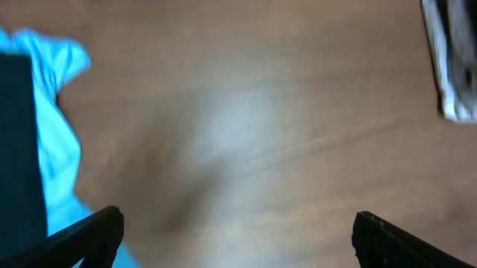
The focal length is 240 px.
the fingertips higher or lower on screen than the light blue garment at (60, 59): Lower.
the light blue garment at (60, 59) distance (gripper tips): 14.8 inches.
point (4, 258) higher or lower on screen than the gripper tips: Lower.
